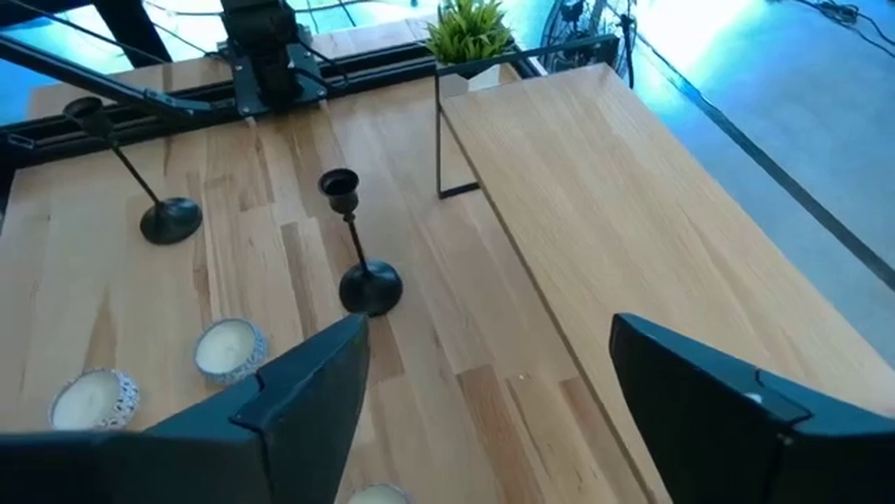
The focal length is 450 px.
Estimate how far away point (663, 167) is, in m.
0.411
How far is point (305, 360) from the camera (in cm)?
7.8
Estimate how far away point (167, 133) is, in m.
0.642
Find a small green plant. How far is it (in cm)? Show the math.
Location: (470, 34)
Edge pixels: (428, 32), (509, 32)
Span in the image = 509 - 428 = 81 px
Actual span ≈ 10.7 cm
Depth = focal length * actual span / span in the image = 450 * 10.7 / 81 = 59.4 cm
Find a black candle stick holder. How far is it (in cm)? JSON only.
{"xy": [172, 217], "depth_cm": 53.5}
